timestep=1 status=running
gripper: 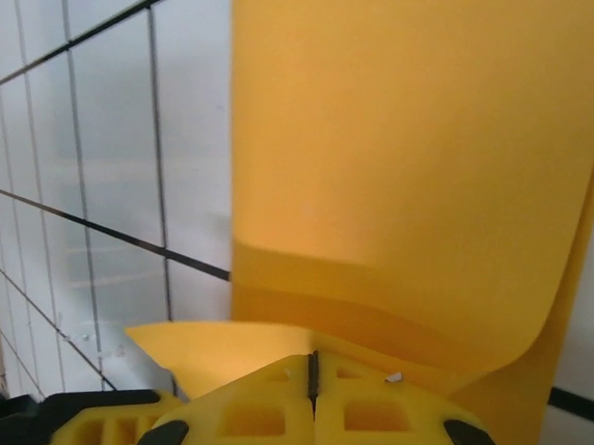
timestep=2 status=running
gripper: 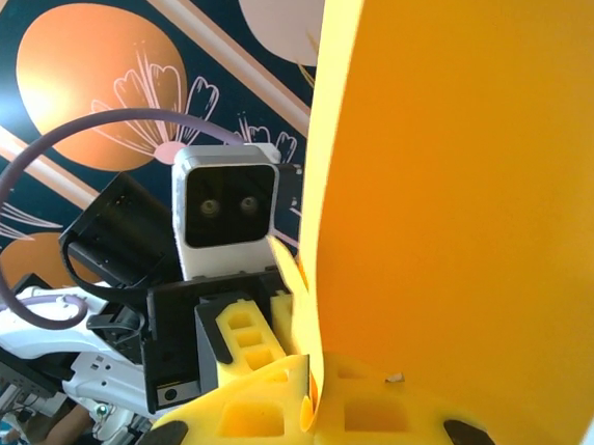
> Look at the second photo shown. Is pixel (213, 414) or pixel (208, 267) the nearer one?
pixel (213, 414)
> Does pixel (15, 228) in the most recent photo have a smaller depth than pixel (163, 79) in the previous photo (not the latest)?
no
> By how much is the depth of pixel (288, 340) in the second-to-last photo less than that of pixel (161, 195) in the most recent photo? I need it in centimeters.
58.2
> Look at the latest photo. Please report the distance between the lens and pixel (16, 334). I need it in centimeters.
40.7
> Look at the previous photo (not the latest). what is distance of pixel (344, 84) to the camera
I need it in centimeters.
9.8
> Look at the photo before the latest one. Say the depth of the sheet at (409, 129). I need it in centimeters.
8.7
